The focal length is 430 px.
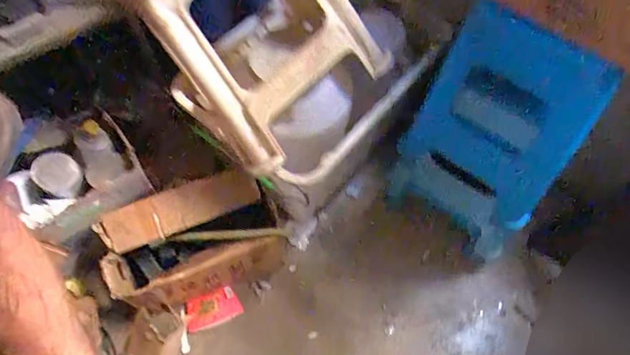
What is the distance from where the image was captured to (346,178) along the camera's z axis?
126.9 centimetres

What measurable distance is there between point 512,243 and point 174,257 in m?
0.89

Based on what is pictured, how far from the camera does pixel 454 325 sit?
1.14 meters

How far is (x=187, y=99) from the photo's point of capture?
1.05 meters

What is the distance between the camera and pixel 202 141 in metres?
1.12

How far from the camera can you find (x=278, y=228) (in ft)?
3.45

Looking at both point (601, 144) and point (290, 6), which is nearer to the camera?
point (601, 144)

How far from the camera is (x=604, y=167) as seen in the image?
2.856 feet

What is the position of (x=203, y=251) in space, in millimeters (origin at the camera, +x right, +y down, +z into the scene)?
(-288, 192, 1103)

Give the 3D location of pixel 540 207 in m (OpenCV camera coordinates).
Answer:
(0.540, 0.073, 1.018)

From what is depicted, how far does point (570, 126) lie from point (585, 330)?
588 millimetres

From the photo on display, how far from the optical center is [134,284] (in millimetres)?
1083

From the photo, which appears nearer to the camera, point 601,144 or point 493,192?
point 601,144

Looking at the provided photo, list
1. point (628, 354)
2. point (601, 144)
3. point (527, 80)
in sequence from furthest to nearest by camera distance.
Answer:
point (628, 354), point (601, 144), point (527, 80)

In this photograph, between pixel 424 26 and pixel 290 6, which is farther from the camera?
pixel 290 6

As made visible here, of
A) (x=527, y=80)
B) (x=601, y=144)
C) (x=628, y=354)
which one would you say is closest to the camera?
(x=527, y=80)

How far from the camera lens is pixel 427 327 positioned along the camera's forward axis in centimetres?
114.5

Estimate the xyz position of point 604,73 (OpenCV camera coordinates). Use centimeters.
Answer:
(47.3, -17.0, 69.5)

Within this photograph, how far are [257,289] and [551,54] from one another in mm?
893

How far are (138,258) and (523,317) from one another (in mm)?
1029

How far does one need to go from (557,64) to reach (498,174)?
1.191 feet

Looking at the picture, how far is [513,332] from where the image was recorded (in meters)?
1.15

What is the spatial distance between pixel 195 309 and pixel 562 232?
37.02 inches
